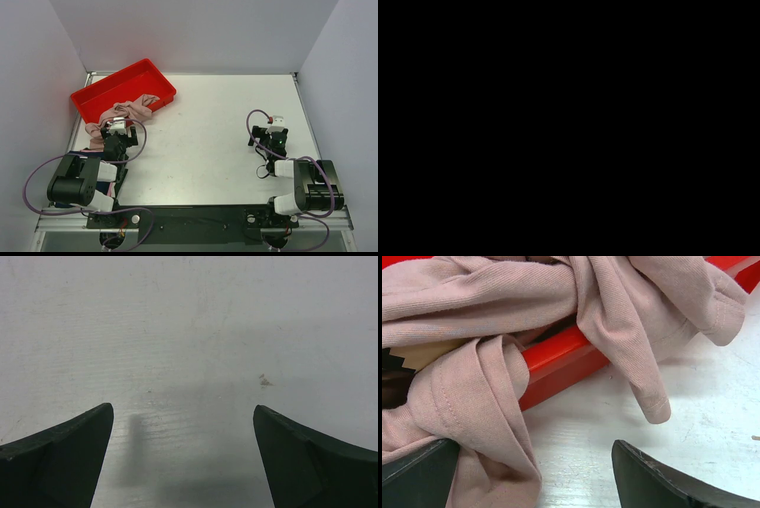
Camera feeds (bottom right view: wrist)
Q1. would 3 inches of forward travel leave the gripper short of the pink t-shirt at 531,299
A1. No

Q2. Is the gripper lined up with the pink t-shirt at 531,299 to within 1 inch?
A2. No

